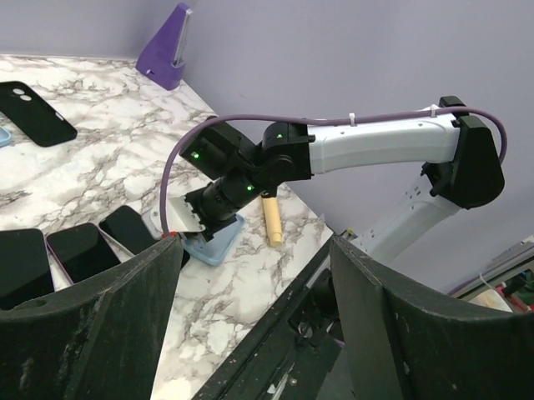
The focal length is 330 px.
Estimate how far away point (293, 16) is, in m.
0.79
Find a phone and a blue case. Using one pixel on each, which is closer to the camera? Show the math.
Phone: at (80, 249), depth ≈ 46.0 cm
Blue case: at (4, 133), depth ≈ 51.5 cm
Compare the depths: 46.0 < 51.5
Closer: phone
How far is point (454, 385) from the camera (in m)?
0.06
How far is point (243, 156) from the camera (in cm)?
41.7
